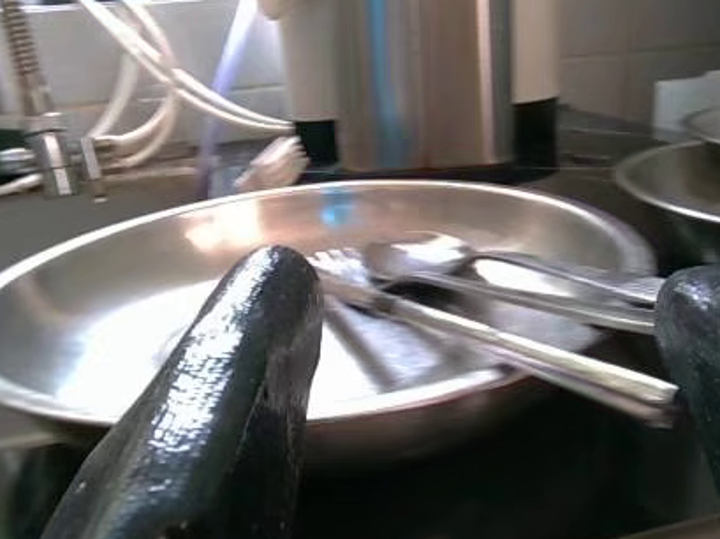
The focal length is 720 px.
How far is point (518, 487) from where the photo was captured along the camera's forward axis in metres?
0.15

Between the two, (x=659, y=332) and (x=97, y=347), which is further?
(x=97, y=347)

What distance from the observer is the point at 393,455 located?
5.85 inches

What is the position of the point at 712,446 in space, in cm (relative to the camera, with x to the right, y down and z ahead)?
(4.3, 2.1, 8.4)

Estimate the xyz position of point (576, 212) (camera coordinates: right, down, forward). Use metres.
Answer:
(0.077, -0.021, 0.249)

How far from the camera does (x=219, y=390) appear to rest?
0.07 meters

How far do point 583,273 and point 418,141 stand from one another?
0.765 ft

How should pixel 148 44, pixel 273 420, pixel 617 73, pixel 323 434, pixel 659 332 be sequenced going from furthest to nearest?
pixel 617 73 > pixel 148 44 > pixel 323 434 > pixel 659 332 > pixel 273 420

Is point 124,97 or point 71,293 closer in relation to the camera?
point 71,293

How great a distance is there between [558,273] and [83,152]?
35.4 centimetres

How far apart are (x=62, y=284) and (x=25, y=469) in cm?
8.3

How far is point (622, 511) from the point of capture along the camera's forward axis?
14.2cm

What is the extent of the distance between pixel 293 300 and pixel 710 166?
0.23m

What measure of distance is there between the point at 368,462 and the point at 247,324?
0.265ft

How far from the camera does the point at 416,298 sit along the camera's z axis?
0.23 metres

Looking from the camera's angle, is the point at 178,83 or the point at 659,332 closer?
the point at 659,332

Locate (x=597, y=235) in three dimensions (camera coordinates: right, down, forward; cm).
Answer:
(7.9, -1.2, 23.3)

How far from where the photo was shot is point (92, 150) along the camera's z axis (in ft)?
1.51

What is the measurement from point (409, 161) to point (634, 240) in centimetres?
21.8

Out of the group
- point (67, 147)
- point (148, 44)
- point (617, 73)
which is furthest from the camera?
point (617, 73)

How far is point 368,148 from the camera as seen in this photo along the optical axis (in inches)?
16.54

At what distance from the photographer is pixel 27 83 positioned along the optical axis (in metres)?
0.44

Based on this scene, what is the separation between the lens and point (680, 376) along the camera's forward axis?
9.2cm
